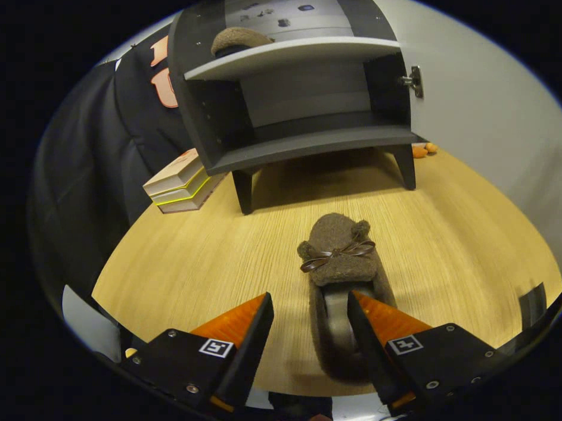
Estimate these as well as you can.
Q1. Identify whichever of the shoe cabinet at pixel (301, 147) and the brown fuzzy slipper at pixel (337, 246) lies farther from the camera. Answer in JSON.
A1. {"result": "shoe cabinet"}

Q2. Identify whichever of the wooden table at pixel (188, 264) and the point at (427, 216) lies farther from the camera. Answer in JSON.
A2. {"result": "wooden table at pixel (188, 264)"}

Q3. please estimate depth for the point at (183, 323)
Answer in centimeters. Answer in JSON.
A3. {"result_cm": 20.6}

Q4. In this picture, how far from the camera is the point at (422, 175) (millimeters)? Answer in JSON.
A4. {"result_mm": 310}

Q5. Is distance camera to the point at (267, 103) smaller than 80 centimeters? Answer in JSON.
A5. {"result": true}

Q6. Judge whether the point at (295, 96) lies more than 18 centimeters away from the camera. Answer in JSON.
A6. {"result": true}

